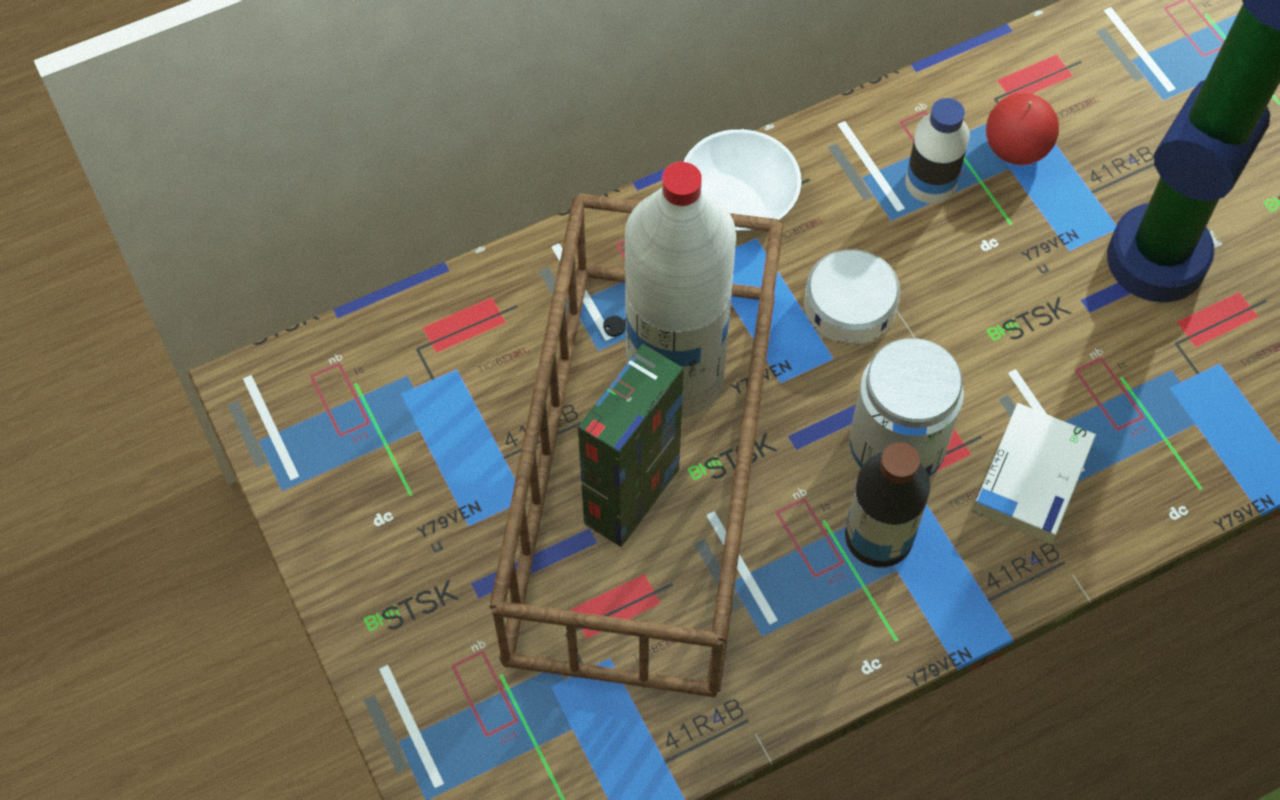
[INFO] the bottle near 681,282 distance from viewpoint: 146 cm
[INFO] farther from lens, the spot at pixel 1113,603 or the key near 614,326: The spot at pixel 1113,603
[INFO] Euclidean distance the bottle near 681,282 to the key near 614,326: 25 cm
[INFO] measured distance the spot at pixel 872,331 to the spot at pixel 647,188: 26 cm
[INFO] depth to the spot at pixel 626,454: 147 cm
[INFO] the spot at pixel 647,188 depth estimate: 178 cm
[INFO] sensor-to-spot at pixel 872,331 distance: 168 cm
